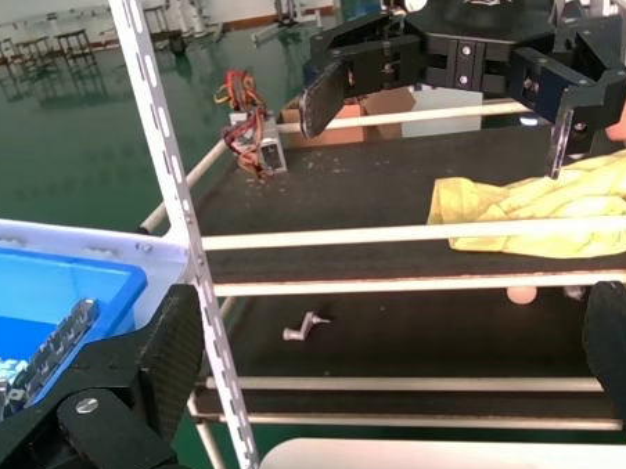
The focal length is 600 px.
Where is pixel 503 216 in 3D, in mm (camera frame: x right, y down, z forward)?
(369, -34, 1145)

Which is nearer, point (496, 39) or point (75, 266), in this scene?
point (496, 39)

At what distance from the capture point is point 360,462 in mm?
755

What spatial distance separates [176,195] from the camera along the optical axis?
654 millimetres

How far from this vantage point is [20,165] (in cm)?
469.5

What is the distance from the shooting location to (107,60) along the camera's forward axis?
6.941 metres

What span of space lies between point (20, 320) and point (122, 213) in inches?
140.78

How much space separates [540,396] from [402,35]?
1222mm

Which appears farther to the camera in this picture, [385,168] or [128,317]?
[385,168]

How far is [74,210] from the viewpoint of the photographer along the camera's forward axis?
4061mm

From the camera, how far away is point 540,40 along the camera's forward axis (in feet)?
0.997

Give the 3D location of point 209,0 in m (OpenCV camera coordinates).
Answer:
(-1.075, -2.471, 6.625)

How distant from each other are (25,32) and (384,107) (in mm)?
6105

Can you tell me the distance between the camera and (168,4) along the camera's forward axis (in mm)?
6590

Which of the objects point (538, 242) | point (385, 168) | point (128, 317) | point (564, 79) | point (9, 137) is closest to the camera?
point (564, 79)

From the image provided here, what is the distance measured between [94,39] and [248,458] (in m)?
6.726

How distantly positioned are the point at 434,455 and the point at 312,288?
0.516 m

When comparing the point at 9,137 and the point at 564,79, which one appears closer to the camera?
the point at 564,79

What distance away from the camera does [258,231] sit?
1324 millimetres

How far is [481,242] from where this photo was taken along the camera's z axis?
1.133 meters

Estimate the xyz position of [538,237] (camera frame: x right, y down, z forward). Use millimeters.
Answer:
(414, 5, 1080)

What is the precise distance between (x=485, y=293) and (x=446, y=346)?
25.3 centimetres

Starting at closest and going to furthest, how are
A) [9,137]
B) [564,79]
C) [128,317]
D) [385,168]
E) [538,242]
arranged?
[564,79]
[128,317]
[538,242]
[385,168]
[9,137]
